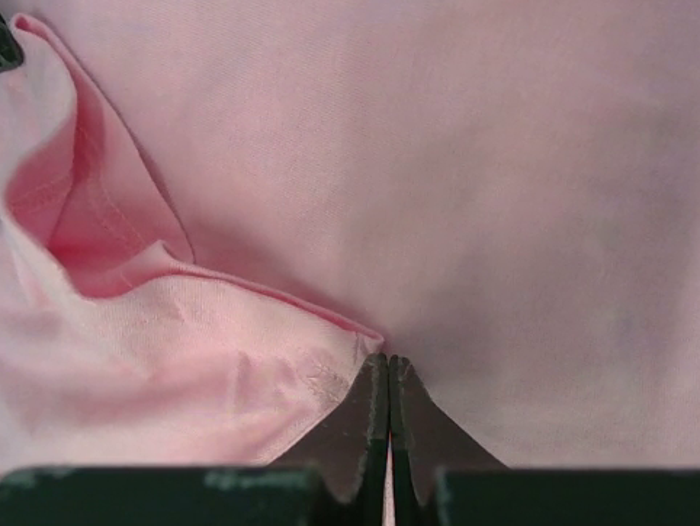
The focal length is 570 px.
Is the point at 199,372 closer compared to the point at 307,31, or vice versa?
the point at 307,31

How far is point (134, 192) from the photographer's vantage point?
0.178m

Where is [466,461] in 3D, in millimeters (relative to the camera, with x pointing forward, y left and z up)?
(80, -17, -29)

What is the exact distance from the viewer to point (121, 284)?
17.4 cm

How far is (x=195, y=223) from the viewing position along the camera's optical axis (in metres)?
0.171

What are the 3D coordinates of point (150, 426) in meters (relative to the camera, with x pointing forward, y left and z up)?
(0.189, 0.065, -0.054)

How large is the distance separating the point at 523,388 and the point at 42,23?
177 millimetres

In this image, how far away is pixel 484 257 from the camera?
0.441 ft

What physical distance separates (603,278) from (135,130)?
0.137 metres

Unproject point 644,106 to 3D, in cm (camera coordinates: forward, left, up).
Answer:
(11.5, -6.1, 3.2)

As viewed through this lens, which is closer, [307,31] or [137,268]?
[307,31]

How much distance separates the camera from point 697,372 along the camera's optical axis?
0.384 feet

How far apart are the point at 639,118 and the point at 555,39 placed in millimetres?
24

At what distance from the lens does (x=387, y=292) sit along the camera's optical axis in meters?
0.147

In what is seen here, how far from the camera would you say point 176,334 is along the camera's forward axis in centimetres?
17.3

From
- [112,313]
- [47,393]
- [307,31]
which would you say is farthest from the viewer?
[47,393]

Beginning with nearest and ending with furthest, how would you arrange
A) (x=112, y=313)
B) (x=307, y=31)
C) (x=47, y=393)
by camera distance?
1. (x=307, y=31)
2. (x=112, y=313)
3. (x=47, y=393)

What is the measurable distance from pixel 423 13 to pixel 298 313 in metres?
0.080

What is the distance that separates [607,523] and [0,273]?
226 mm

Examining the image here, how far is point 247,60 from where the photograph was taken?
0.155 metres

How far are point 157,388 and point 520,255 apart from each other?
0.123m

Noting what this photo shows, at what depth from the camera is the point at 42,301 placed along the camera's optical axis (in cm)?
20.1

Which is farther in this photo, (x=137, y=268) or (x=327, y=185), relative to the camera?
(x=137, y=268)
